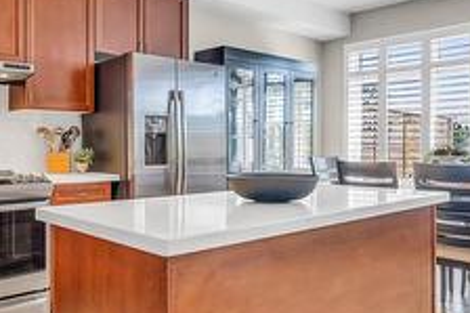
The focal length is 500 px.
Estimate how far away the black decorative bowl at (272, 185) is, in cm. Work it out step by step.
Edges: (228, 185), (316, 185)
Actual size ~ 30.5 cm
Size in pixels = 316 - 228 = 88 px
Depth = focal length * actual size / size in pixels = 500 * 30.5 / 88 = 173.3 cm
